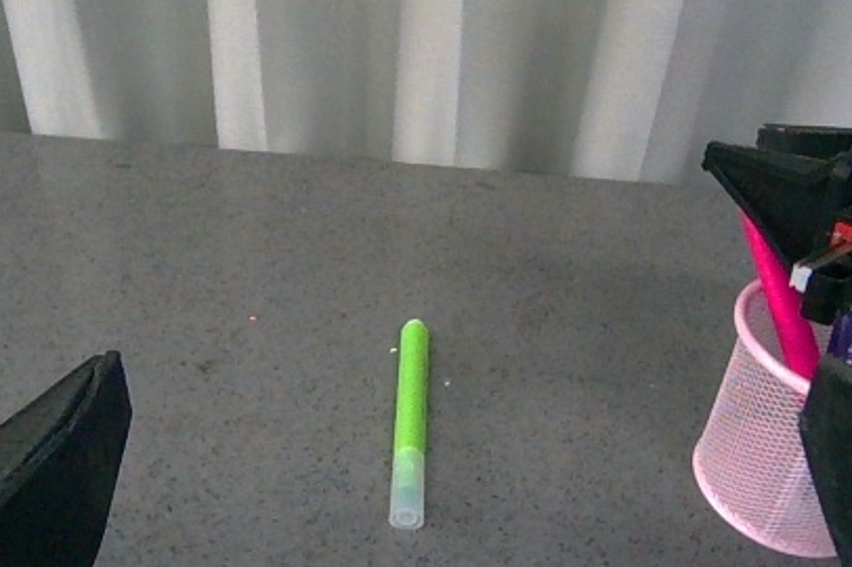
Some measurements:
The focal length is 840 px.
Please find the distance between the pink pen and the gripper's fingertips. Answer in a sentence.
The distance from the fingertips to the pink pen is 10.3in.
